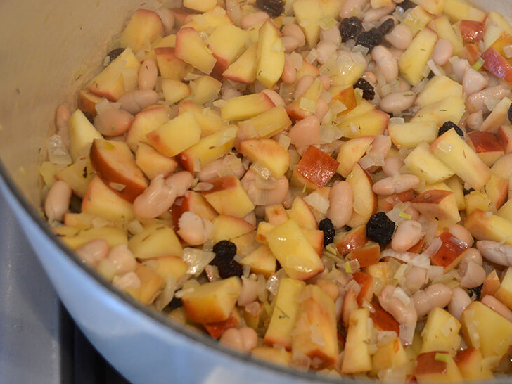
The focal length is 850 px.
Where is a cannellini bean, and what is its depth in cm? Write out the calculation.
Pixel: (161, 194)
Edges: (135, 213), (190, 173)
Size in pixels = sqrt((190 - 135)**2 + (213 - 173)**2) = 68 px
Real size ~ 2.3 cm
Distance = focal length * real size / size in pixels = 850 * 2.3 / 68 = 28.7 cm
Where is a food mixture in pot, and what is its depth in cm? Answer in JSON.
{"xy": [340, 171], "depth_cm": 31.0}
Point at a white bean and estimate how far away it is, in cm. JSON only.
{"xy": [502, 253], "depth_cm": 29.4}
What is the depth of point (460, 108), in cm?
32.9
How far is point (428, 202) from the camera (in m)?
0.300
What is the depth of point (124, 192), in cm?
28.2
